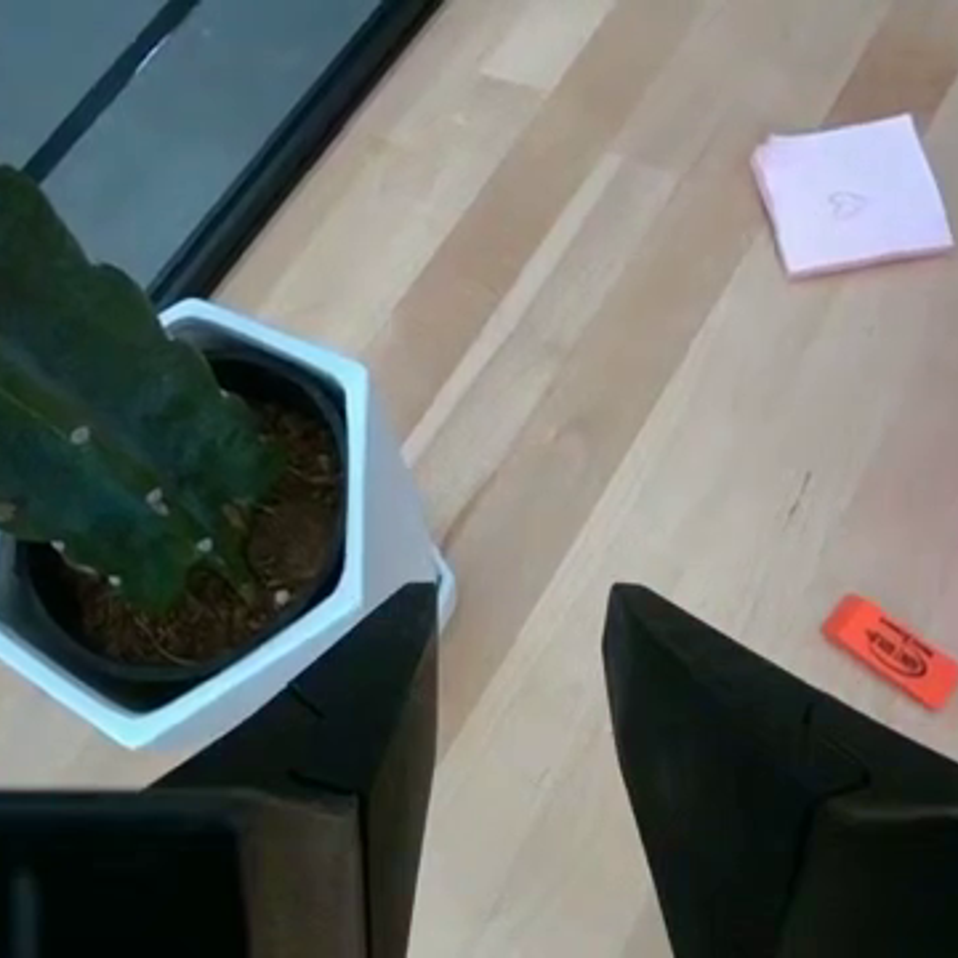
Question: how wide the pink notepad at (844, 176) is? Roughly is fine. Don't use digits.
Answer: Seventy-eight millimetres

